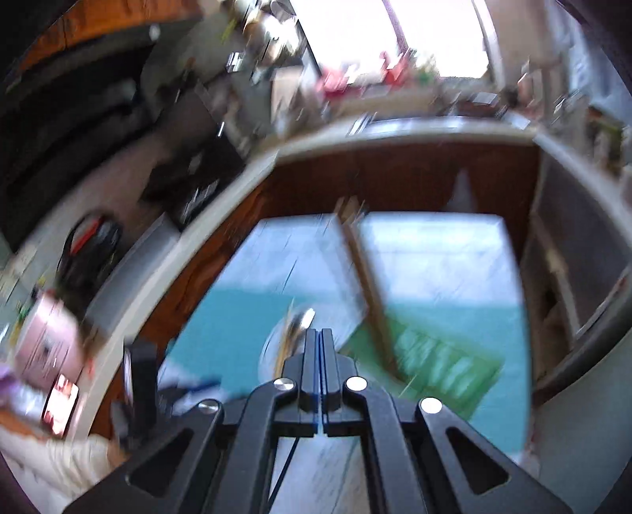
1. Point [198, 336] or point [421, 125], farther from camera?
Point [421, 125] is further.
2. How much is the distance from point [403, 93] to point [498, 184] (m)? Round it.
approx 0.75 meters
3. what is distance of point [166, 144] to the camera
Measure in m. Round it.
The camera is 0.94 meters from point [166, 144].
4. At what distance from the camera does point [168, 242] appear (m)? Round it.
0.60 meters.
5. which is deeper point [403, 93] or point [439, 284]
Point [403, 93] sits farther back.
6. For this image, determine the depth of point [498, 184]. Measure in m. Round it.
Point [498, 184] sits about 0.71 meters away.
